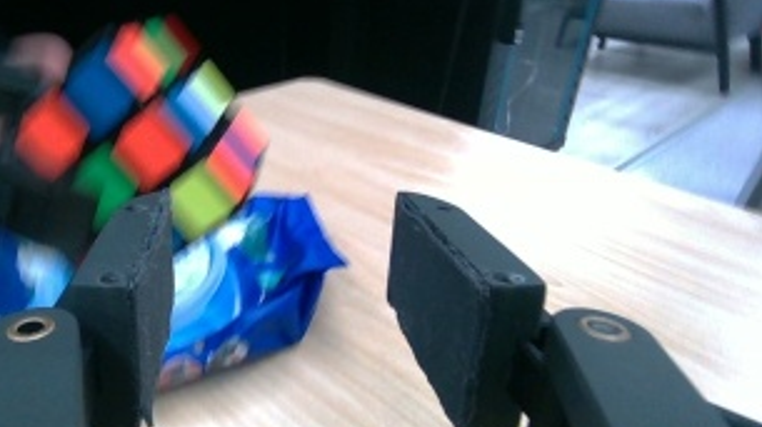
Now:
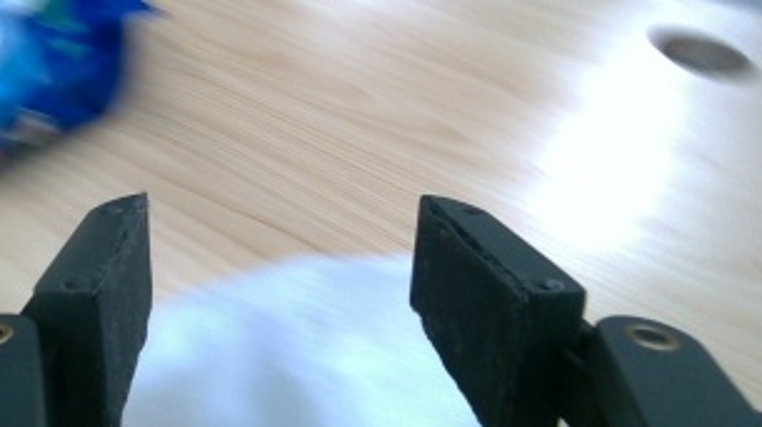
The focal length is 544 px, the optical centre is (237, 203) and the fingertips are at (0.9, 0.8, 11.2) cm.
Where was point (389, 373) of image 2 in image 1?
out of view
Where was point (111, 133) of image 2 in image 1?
[298, 363]
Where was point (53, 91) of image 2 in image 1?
[248, 316]
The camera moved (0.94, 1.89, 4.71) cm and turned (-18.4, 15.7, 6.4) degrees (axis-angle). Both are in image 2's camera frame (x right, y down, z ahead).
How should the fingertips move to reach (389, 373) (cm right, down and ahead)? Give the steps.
In image 1: out of view, so can't triangulate
Depth ~ 16.4 cm
Right of the camera = (x - centre x) * depth / focal length = (389 - 237) * 16.4 / 544 = 4.6 cm
Down from the camera = (y - centre y) * depth / focal length = (373 - 203) * 16.4 / 544 = 5.1 cm
Offset = (right, down, depth) - fingertips = (4.6, 5.1, 16.4) - (0.9, 0.8, 11.2) = (3.7, 4.3, 5.2) cm
Is that point where the fingertips would close? no
